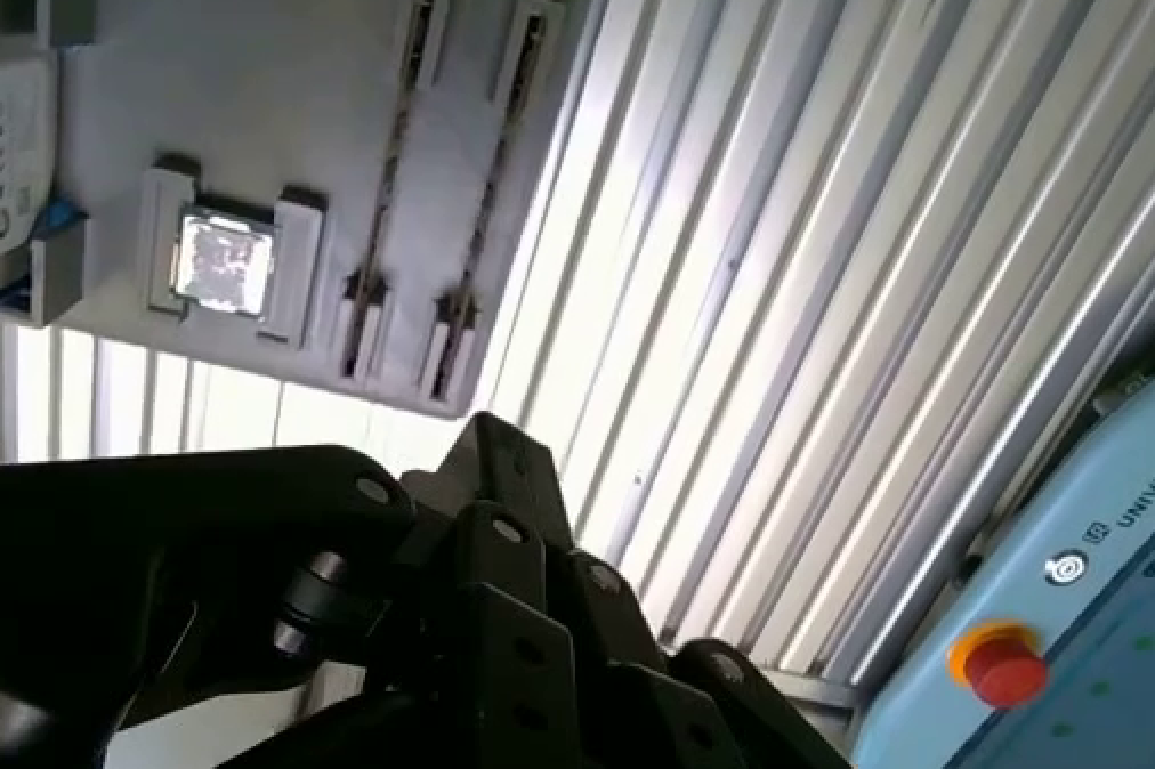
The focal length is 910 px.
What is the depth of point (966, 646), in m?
0.390
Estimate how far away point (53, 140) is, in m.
0.317
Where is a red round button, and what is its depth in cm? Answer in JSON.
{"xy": [1005, 672], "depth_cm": 37.7}
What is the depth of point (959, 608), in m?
0.387
